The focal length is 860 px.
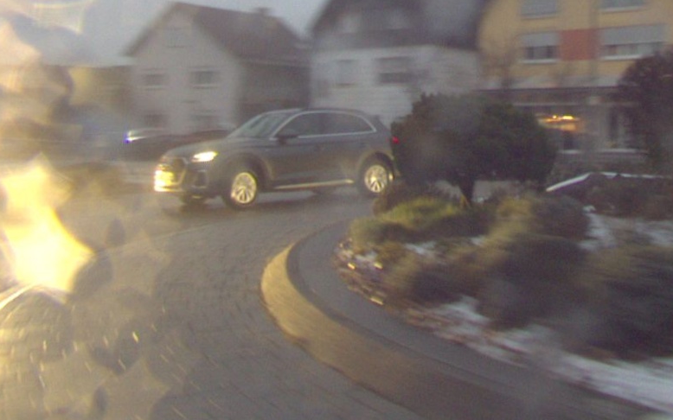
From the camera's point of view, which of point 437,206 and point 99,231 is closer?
point 437,206

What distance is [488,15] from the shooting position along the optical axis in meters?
40.9

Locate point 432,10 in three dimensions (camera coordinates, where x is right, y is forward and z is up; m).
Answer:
(5.14, 45.55, 10.41)

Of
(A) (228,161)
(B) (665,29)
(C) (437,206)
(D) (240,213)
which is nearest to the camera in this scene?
(C) (437,206)

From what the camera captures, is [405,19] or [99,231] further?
[405,19]

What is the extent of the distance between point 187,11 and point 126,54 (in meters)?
5.79

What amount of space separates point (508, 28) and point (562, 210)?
114 ft

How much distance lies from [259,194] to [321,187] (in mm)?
1234

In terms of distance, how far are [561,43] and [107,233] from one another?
30844 millimetres

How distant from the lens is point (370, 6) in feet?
155

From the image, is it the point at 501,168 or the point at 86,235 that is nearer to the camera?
the point at 501,168

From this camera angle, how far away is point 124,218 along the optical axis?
45.6ft

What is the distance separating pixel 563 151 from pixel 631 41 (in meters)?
30.3

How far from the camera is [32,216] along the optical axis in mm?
14719

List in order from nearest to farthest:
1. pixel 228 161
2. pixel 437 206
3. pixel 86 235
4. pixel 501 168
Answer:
pixel 501 168
pixel 437 206
pixel 86 235
pixel 228 161

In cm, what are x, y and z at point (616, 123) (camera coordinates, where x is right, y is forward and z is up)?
(1244, 3748, 370)

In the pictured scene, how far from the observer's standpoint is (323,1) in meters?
49.2

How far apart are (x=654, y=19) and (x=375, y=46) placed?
54.7 feet

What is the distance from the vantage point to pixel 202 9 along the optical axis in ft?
190

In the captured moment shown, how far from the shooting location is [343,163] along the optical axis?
1540 cm

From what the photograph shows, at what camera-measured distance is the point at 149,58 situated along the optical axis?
58.4 meters

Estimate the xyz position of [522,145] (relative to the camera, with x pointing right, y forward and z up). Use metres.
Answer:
(1.71, 7.81, 0.57)

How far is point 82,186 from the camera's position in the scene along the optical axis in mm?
18473
